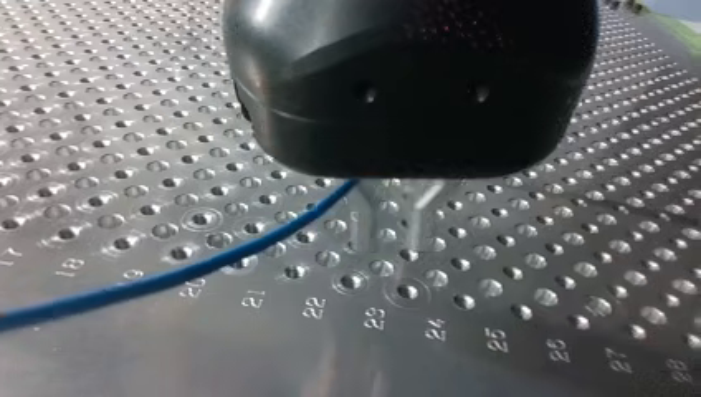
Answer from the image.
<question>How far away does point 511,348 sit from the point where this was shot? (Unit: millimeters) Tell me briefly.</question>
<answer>From the lens, point 511,348 is about 161 mm away.</answer>
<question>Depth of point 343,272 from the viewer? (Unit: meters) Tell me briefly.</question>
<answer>Measured from the camera, point 343,272 is 0.178 m away.</answer>
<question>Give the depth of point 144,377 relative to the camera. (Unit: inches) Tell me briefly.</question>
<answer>Measured from the camera, point 144,377 is 5.3 in away.</answer>
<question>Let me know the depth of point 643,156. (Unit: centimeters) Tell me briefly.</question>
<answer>The range from the camera to point 643,156 is 29.2 cm.</answer>
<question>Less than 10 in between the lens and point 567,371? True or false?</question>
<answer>true</answer>
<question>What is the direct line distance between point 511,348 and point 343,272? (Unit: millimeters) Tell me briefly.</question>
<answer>The Euclidean distance from point 511,348 to point 343,272 measures 61 mm.</answer>
